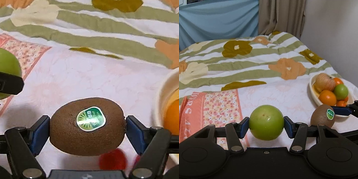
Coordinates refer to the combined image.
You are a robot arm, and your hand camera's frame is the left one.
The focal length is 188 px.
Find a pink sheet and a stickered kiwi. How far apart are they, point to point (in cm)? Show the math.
Pink sheet: at (64, 76), depth ≈ 30.4 cm
Stickered kiwi: at (87, 126), depth ≈ 12.1 cm
Offset across the image ≈ 5.0 cm
Depth offset = 30.4 - 12.1 = 18.3 cm
Distance = √(offset across the image² + depth offset²) = √(5.0² + 18.3²) = 19.0 cm
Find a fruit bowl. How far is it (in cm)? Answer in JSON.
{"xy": [166, 82], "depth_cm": 24.5}
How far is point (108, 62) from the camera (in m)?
0.326
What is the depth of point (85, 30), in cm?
73.0
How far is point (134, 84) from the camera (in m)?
0.285
